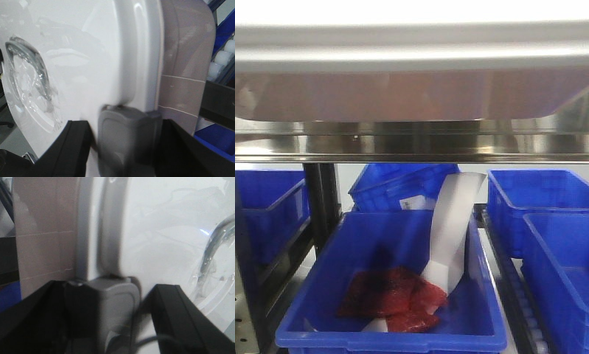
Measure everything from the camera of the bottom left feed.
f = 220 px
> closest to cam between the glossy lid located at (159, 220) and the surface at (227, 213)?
The glossy lid located at (159, 220) is closer.
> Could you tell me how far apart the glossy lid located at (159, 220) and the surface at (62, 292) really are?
5.6 centimetres
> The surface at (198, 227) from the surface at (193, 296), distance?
Approximately 6.1 centimetres.
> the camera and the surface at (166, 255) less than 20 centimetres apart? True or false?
True.
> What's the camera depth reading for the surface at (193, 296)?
The camera is 17.4 centimetres from the surface at (193, 296).
